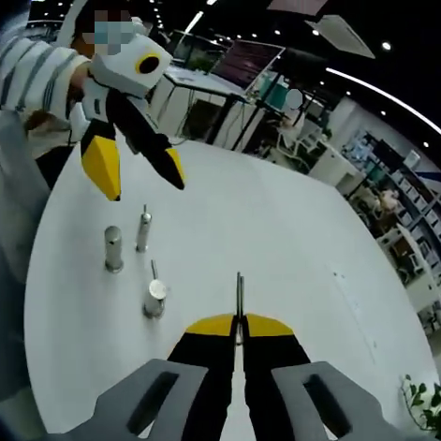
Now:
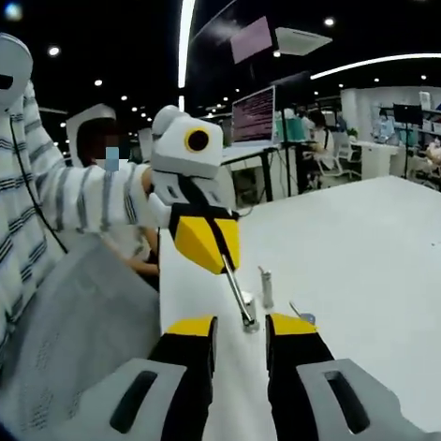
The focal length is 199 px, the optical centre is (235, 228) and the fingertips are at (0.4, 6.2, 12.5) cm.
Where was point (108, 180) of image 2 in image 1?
[43, 59]
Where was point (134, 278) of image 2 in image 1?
[33, 168]
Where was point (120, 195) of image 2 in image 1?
[46, 77]
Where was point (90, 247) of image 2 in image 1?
[4, 125]
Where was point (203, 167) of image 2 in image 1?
[140, 87]
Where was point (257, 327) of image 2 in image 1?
[120, 267]
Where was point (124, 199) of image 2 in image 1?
[48, 83]
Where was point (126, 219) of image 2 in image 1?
[40, 104]
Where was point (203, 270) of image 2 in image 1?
[99, 191]
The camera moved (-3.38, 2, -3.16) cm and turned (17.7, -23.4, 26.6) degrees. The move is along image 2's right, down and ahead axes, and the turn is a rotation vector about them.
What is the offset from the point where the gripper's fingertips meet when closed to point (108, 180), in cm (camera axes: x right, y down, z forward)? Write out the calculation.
Same point in image 1: (43, 59)
Lens distortion: too large to triangulate
Depth ~ 24.9 cm
Right of the camera ~ -19.1 cm
Down from the camera ~ -7.3 cm
From the fingertips = (right, down, depth) - fingertips = (-19.1, -7.3, 24.9) - (0.4, 6.2, 12.5) = (-19.5, -13.5, 12.4) cm
Between the fingers? no
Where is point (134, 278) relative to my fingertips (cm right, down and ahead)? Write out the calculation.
Same point in image 1: (33, 168)
Lens distortion: too large to triangulate
Depth ~ 31.3 cm
Right of the camera ~ -17.9 cm
Down from the camera ~ 8.9 cm
From the fingertips = (right, down, depth) - fingertips = (-17.9, 8.9, 31.3) - (0.4, 6.2, 12.5) = (-18.3, 2.7, 18.8) cm
Between the fingers? no
